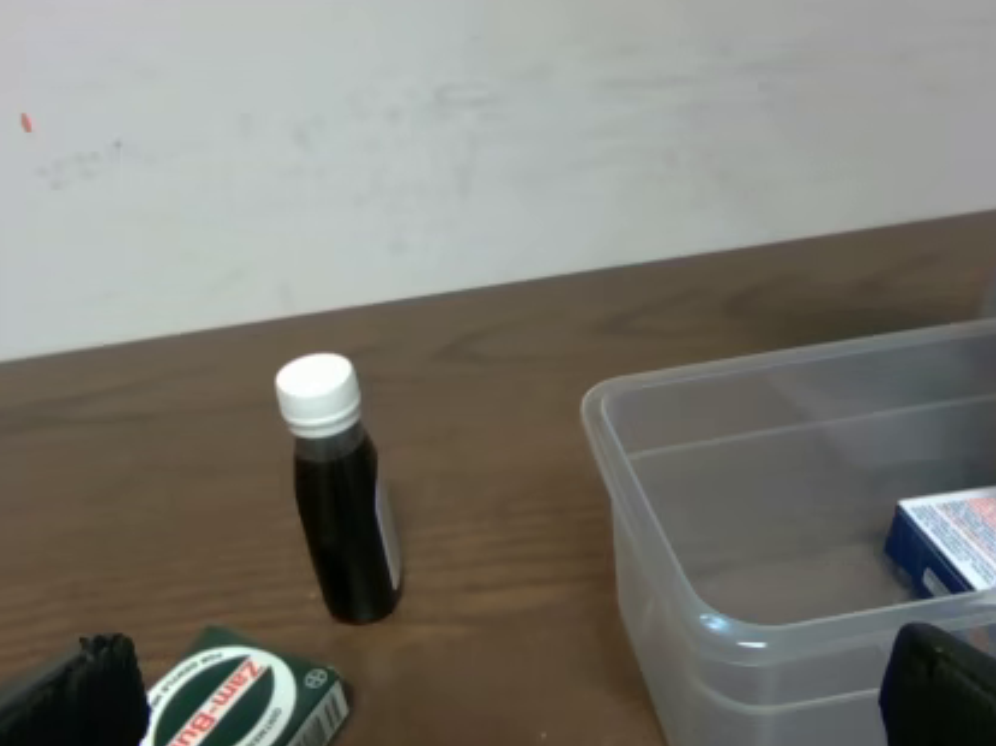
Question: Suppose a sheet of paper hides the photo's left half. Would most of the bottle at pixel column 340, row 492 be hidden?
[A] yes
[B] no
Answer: A

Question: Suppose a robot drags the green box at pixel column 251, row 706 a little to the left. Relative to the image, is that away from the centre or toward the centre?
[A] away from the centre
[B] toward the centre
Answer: A

